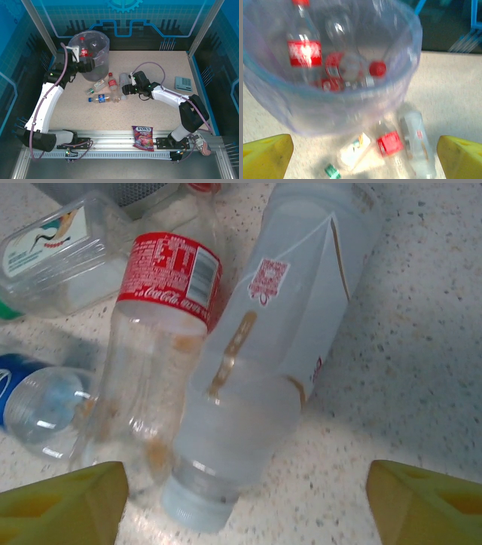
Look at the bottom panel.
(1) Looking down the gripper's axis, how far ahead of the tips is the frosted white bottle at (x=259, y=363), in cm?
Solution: 5.8 cm.
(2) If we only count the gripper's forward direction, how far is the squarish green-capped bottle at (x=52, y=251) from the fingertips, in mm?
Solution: 150 mm.
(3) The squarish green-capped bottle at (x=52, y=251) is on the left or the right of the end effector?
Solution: Left.
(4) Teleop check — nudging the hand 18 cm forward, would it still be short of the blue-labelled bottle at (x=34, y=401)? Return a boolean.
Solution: False
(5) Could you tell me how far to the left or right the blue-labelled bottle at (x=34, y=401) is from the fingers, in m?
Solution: Left: 0.133 m.
